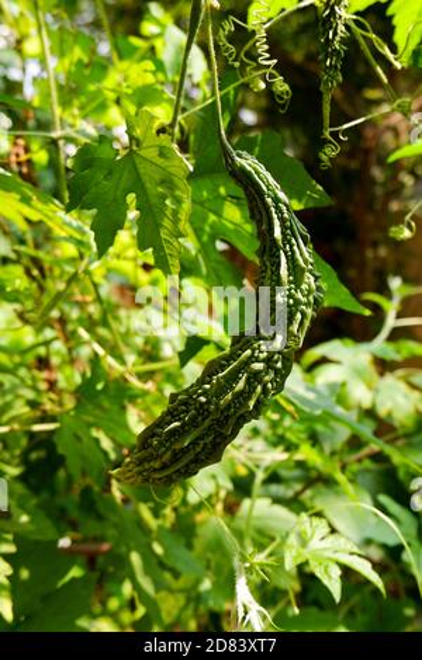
### For a 10cm opening, is the palmate leaf seen at column 141, row 181 narrow enough? Return a boolean.
True

